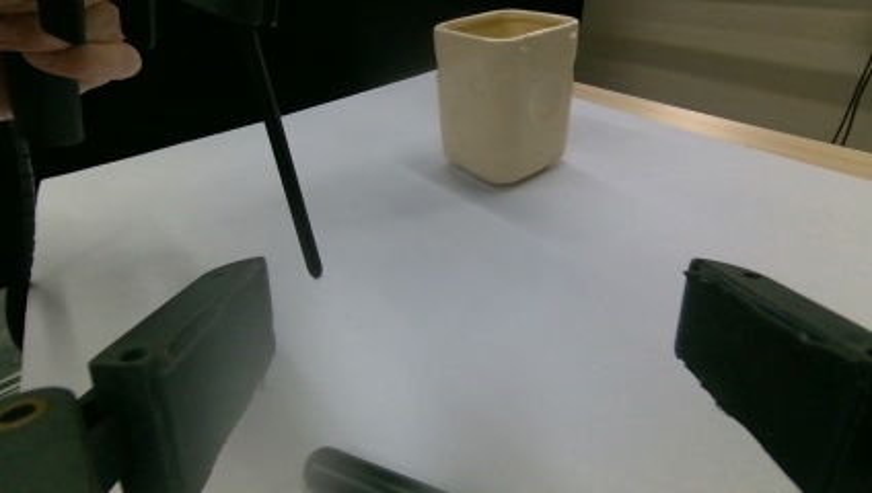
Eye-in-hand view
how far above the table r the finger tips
Roughly 0.102 m.
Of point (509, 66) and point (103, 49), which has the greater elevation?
Point (103, 49).
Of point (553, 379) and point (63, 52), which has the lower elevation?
Point (553, 379).
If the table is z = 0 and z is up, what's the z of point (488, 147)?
Roughly 0.034 m.
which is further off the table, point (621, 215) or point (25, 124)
Point (25, 124).
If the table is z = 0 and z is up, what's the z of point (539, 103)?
Roughly 0.061 m.
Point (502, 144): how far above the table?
Roughly 0.037 m.
